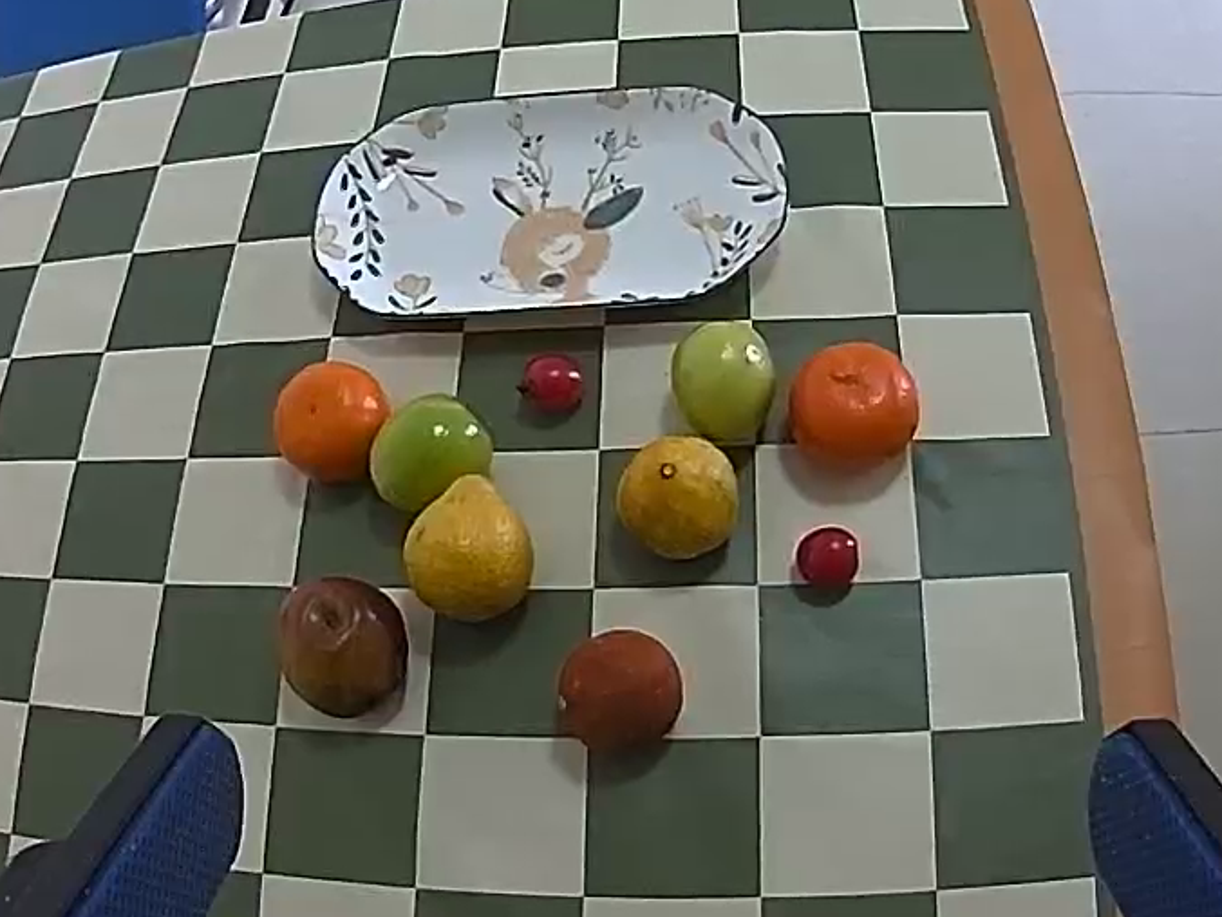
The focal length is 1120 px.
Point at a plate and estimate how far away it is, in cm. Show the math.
Location: (602, 198)
Opposite edges: (316, 218), (785, 185)
Span in the image = sqrt((785 - 316)^2 + (218 - 185)^2) = 470 px
Actual span: about 28.0 cm
Distance from the camera = focal length * actual span / span in the image = 1120 * 28.0 / 470 = 66.7 cm
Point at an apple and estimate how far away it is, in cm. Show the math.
Location: (723, 377)
Opposite edges: (723, 321), (723, 444)
Span in the image = 444 - 321 = 123 px
Actual span: about 6.1 cm
Distance from the camera = focal length * actual span / span in the image = 1120 * 6.1 / 123 = 55.5 cm
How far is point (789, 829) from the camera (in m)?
0.484
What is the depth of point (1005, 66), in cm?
68.1
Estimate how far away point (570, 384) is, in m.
0.581
